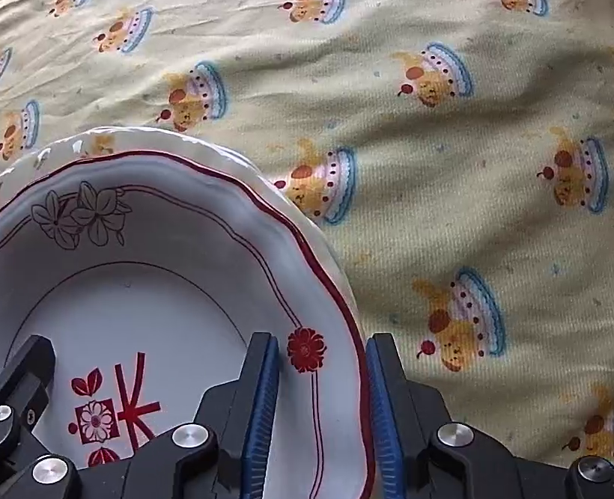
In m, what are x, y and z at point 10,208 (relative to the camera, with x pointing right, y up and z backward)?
(-0.120, 0.015, -0.158)

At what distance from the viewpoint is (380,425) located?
10.0cm

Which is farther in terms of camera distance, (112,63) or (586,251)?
(112,63)

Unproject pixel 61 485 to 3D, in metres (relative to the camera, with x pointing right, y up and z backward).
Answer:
(-0.045, -0.043, -0.067)

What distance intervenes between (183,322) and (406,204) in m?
0.10

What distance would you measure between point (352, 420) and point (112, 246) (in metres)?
0.11

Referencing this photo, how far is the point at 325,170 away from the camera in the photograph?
19.2 cm

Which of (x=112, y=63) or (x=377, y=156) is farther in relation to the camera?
(x=112, y=63)

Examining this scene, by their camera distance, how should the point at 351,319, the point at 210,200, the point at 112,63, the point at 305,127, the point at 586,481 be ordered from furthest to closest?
1. the point at 112,63
2. the point at 305,127
3. the point at 210,200
4. the point at 351,319
5. the point at 586,481

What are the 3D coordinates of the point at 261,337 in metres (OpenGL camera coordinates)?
(-0.012, -0.024, -0.124)

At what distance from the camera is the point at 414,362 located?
0.17 meters

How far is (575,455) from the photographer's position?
14.6cm

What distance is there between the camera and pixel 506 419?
0.15 metres

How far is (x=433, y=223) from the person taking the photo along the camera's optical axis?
18.0 centimetres

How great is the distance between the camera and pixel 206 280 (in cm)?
15.1

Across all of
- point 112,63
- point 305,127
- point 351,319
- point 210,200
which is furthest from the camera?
point 112,63

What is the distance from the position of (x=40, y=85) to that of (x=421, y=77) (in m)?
0.22

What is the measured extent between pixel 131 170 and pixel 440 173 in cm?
12.4

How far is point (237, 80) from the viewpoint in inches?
8.49

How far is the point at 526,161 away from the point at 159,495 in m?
0.18

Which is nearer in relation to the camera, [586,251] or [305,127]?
[586,251]

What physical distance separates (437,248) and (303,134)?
0.253ft

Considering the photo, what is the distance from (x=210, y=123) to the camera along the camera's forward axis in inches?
8.28
